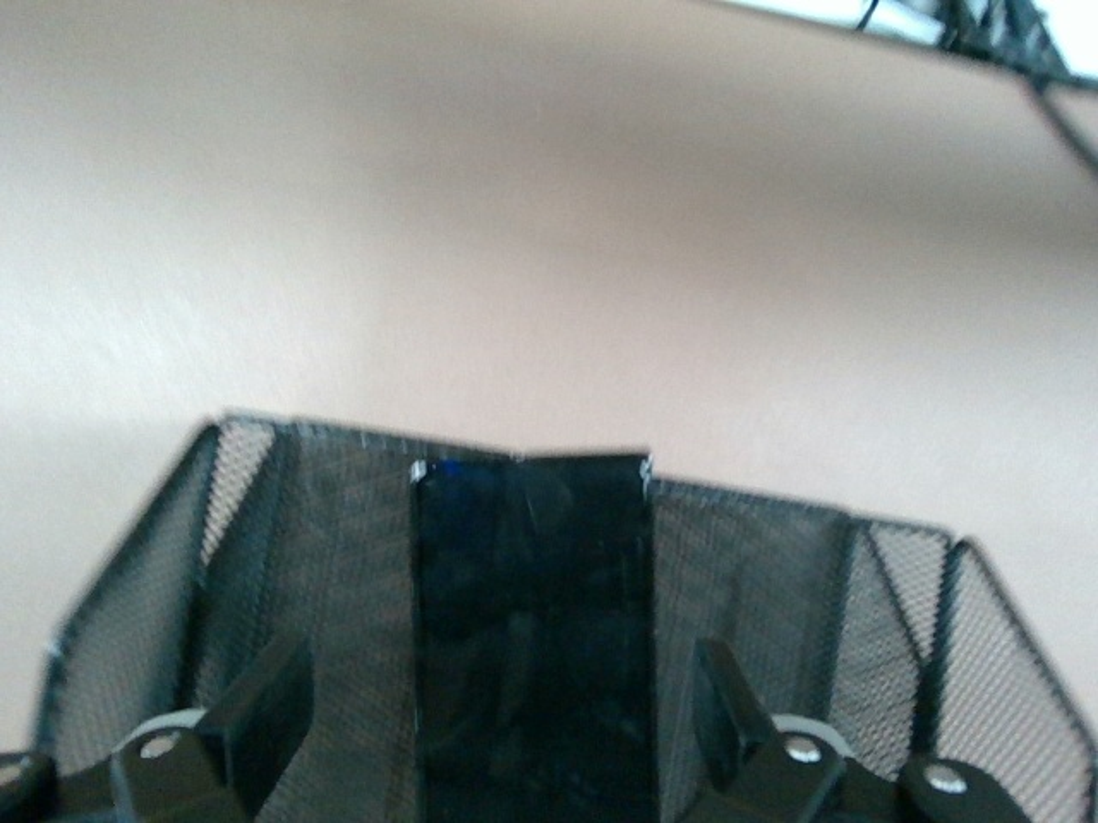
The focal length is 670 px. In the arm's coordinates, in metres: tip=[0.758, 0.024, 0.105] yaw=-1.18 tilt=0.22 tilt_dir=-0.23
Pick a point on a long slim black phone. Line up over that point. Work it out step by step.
Long slim black phone: pixel (532, 599)
Going straight down, the gripper lands at: (503, 631)
Offset right in the picture ≈ 0.008 m
Offset up in the picture ≈ 0.010 m
Picture right, in the arm's axes = (cos(yaw), sin(yaw)) = (cos(-1.18), sin(-1.18)) = (0.381, -0.925)
Picture up, in the arm's axes = (-sin(yaw), cos(yaw)) = (0.925, 0.381)
Move = offset right · picture right + offset up · picture up = 0.008 · (0.381, -0.925) + 0.010 · (0.925, 0.381) = (0.012, -0.004) m
New position = tip + move = (0.758, 0.024) + (0.012, -0.004) = (0.770, 0.020) m
Length of the move = √(0.012² + (-0.004)²) = 0.013 m
Lined up already (within 0.02 m)? 0.013 < 0.02, so yes
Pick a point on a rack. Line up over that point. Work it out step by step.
Rack: pixel (772, 551)
Going straight down, the gripper lands at: (503, 631)
Offset right in the picture ≈ 0.120 m
Offset up in the picture ≈ 0.008 m
Picture right, in the arm's axes = (cos(yaw), sin(yaw)) = (cos(-1.18), sin(-1.18)) = (0.381, -0.925)
Picture up, in the arm's axes = (-sin(yaw), cos(yaw)) = (0.925, 0.381)
Move = offset right · picture right + offset up · picture up = 0.120 · (0.381, -0.925) + 0.008 · (0.925, 0.381) = (0.053, -0.108) m
New position = tip + move = (0.758, 0.024) + (0.053, -0.108) = (0.811, -0.084) m
Length of the move = √(0.053² + (-0.108)²) = 0.120 m
Lined up already (within 0.02 m)? 0.120 ≥ 0.02, so no
